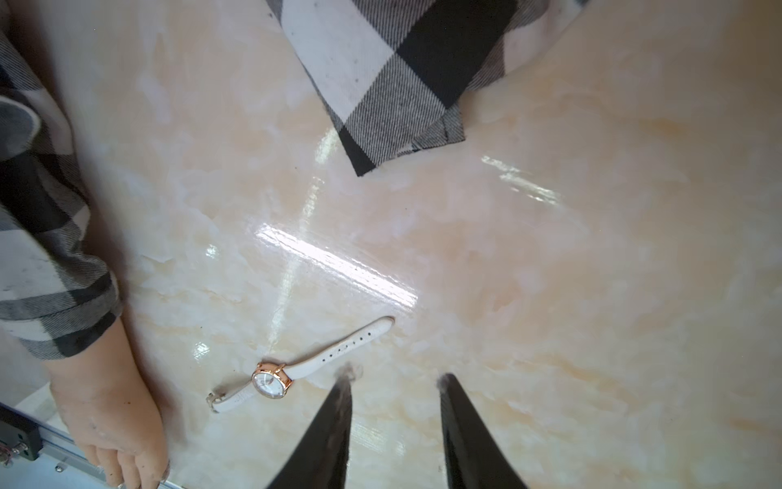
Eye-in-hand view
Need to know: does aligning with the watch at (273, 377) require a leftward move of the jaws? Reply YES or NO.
YES
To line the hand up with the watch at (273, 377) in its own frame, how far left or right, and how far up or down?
You'd move 95 mm to the left and 101 mm down.
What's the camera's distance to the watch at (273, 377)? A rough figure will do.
219 mm from the camera.
